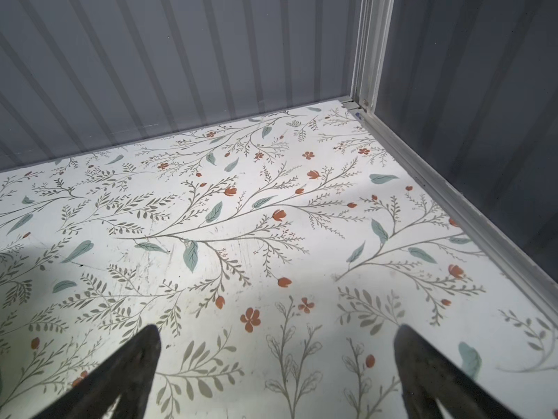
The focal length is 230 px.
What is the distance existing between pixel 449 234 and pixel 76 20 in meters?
0.518

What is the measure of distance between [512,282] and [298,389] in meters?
0.183

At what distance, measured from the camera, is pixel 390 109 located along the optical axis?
411 mm

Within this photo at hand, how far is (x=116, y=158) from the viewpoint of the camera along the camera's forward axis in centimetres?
36.9

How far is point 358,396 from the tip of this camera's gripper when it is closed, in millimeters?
100

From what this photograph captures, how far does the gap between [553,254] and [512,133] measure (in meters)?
0.112

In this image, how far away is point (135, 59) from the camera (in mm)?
358

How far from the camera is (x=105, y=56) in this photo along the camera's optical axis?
1.140 feet

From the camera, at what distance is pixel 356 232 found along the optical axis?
0.233 metres

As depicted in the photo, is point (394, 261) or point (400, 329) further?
point (394, 261)

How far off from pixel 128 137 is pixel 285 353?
447mm

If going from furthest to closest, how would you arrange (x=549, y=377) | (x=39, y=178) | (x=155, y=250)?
(x=39, y=178) → (x=155, y=250) → (x=549, y=377)

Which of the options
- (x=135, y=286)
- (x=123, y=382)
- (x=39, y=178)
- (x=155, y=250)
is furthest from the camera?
(x=39, y=178)

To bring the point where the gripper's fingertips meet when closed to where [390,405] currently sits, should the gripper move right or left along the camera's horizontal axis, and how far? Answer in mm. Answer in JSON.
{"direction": "right", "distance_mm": 71}

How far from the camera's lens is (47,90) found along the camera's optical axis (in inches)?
14.14

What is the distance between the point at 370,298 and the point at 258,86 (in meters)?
0.378

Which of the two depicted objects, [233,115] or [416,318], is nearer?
[416,318]

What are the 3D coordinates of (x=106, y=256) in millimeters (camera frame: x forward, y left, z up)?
(246, 181, -46)

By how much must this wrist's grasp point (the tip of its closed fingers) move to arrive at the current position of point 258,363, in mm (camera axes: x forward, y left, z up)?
(75, 13, -54)

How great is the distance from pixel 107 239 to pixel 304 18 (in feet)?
1.336

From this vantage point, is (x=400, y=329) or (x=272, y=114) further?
(x=272, y=114)

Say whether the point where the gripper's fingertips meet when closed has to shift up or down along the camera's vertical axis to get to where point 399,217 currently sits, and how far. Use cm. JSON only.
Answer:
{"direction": "up", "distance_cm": 4.1}

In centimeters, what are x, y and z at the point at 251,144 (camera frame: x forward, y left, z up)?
(35.7, 4.3, 9.3)

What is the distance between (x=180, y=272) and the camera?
0.738ft

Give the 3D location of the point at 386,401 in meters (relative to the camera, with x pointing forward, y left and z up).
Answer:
(0.150, -0.067, -0.112)

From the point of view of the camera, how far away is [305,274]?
8.27 inches

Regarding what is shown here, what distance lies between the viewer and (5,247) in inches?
10.61
